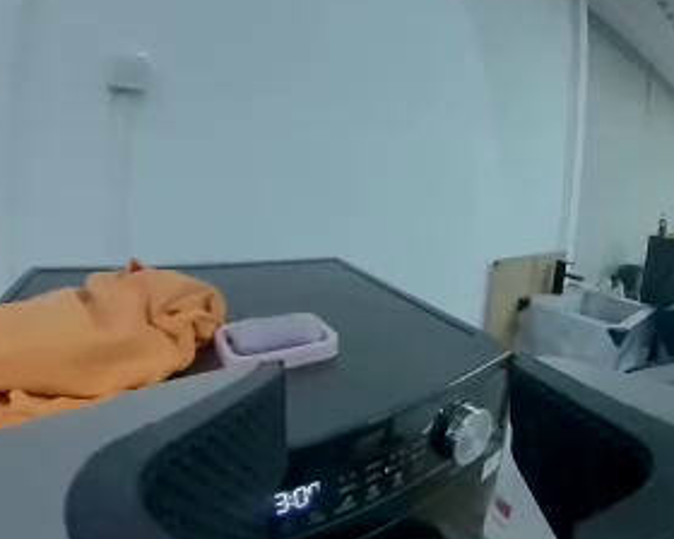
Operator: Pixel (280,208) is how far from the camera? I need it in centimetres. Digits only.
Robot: 103.1
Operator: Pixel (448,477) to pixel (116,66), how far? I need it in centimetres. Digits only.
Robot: 103.2
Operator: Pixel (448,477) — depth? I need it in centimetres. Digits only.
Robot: 38.9
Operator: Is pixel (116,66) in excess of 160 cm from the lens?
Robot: No
